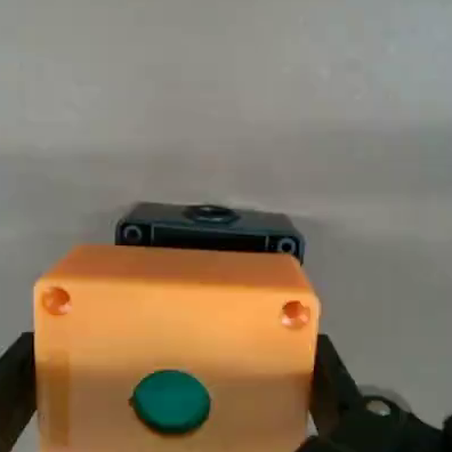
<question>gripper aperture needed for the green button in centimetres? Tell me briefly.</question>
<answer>Around 2 cm across.</answer>
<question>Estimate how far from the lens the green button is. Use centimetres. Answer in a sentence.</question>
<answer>It's about 12 cm away.</answer>
